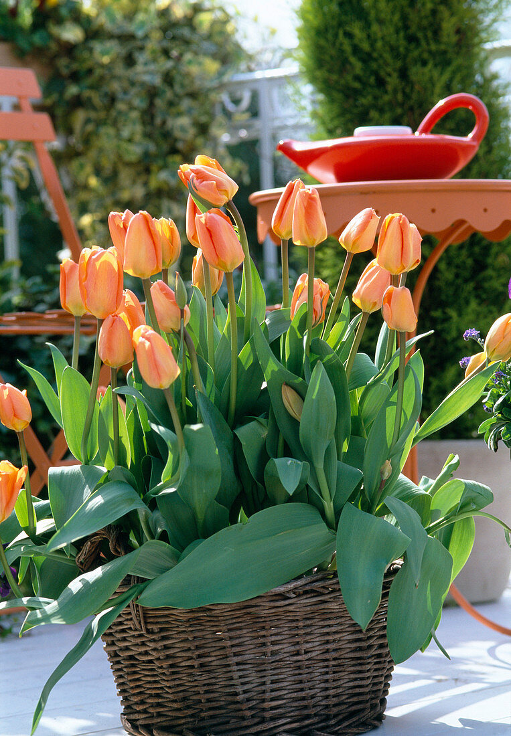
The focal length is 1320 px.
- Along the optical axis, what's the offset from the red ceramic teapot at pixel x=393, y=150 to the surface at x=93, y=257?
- approximately -0.52 m
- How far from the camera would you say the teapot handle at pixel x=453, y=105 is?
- approximately 1.77 m
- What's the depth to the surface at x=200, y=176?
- approximately 1.22 m
